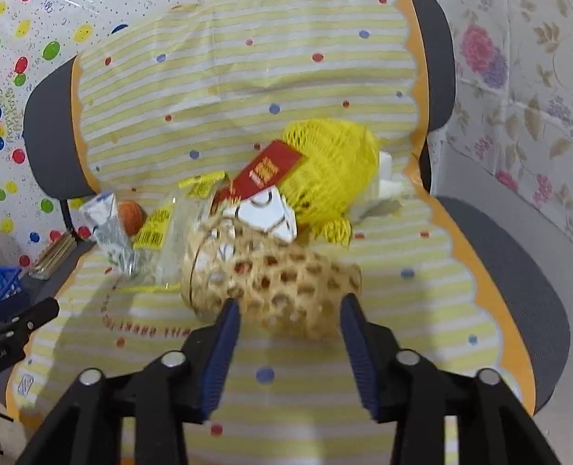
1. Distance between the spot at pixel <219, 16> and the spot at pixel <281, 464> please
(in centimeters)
Around 51.5 cm.
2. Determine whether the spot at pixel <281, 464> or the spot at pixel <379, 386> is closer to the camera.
The spot at pixel <379, 386>.
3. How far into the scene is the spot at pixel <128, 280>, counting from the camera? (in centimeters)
Around 33.1 cm.
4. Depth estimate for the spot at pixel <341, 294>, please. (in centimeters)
Around 19.5 cm.
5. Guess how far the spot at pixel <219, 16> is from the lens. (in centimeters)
Around 32.0 cm.
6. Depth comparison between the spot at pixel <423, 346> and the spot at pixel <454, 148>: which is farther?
The spot at pixel <454, 148>.
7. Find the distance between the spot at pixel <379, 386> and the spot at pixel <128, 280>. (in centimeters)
Around 35.2 cm.
